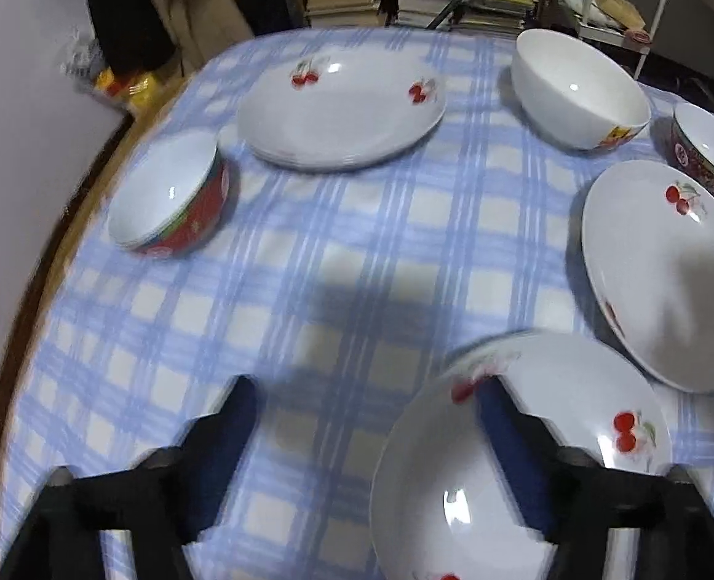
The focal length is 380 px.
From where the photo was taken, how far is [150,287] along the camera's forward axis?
272 millimetres

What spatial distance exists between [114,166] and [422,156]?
17.11 inches

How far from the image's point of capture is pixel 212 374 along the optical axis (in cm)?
23.6

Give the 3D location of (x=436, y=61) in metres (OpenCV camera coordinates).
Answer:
(0.082, -0.240, 0.341)

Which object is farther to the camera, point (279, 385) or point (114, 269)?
point (114, 269)

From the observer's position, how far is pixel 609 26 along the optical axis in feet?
1.800

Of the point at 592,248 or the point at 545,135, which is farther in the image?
the point at 545,135

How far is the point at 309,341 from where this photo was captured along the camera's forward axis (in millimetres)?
239

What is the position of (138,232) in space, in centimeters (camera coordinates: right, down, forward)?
(-17.9, -4.6, 27.1)

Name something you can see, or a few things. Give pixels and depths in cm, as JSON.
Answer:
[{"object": "checked tablecloth", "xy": [313, 264], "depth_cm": 25.6}]

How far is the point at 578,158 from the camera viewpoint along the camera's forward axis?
0.270m

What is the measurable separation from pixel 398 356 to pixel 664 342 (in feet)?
0.632

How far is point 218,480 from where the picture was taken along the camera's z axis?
0.264ft

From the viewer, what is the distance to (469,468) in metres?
0.193

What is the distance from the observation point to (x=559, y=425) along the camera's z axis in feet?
0.638

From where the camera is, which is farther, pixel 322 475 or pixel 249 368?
pixel 249 368

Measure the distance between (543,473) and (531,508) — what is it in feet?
0.035

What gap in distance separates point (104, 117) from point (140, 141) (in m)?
0.809
